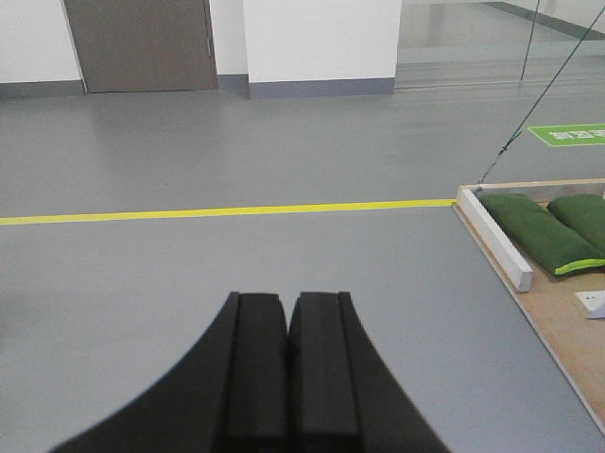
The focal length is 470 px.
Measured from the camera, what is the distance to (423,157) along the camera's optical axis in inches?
89.43

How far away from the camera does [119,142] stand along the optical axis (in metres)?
2.572

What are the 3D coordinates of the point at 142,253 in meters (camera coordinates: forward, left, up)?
(1.663, 0.525, -0.174)

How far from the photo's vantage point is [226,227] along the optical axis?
5.844 feet

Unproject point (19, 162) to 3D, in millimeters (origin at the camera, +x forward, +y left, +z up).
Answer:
(2382, 1372, 213)

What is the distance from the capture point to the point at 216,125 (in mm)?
2732

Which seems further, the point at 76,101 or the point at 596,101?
the point at 76,101

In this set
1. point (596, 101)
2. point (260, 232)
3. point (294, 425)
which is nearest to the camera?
point (294, 425)

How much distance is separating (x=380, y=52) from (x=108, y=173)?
183.3 cm

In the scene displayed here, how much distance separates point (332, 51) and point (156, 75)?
125.0cm

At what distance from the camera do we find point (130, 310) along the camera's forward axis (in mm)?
1407

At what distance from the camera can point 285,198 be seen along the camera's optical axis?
1965 millimetres

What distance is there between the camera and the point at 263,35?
2934 millimetres

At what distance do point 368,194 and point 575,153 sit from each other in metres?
1.105

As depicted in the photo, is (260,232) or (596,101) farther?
(596,101)

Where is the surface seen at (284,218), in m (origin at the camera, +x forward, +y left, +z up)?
(1.828, 0.023, -0.054)

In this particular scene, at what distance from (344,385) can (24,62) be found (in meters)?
3.794

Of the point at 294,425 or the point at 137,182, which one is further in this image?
the point at 137,182

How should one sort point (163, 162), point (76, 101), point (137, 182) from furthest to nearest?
point (76, 101) → point (163, 162) → point (137, 182)

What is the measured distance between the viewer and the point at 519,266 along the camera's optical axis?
4.517 ft

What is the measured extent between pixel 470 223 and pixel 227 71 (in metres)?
2.144

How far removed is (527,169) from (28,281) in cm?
207.7

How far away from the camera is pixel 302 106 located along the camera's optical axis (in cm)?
297.7
